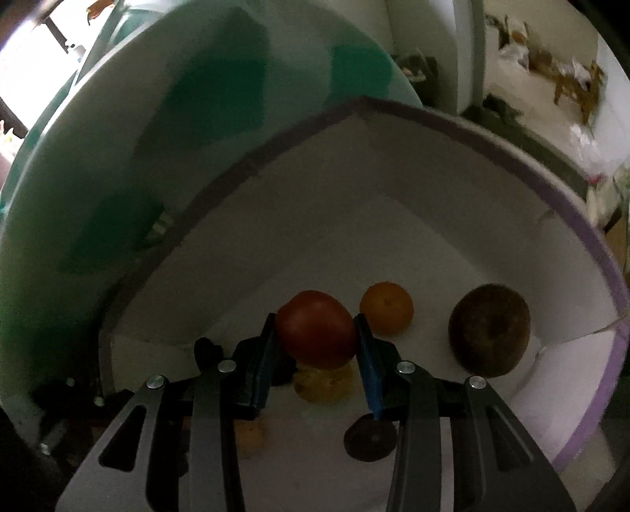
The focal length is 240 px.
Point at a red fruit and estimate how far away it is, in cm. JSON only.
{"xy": [315, 329], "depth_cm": 9.8}
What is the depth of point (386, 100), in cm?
14.5
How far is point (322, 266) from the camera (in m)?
0.236
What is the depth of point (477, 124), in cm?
82.3
